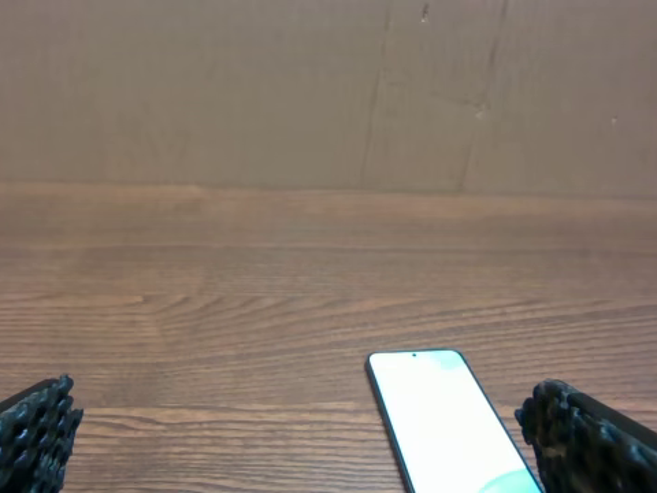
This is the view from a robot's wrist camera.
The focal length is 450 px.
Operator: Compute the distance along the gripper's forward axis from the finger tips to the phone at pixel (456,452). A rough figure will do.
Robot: 0.12 m.
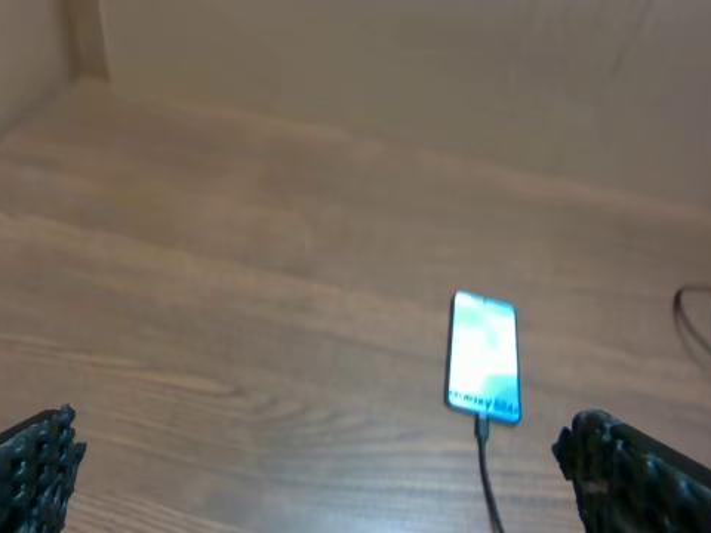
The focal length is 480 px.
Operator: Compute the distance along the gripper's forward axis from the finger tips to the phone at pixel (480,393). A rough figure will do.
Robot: 0.31 m.
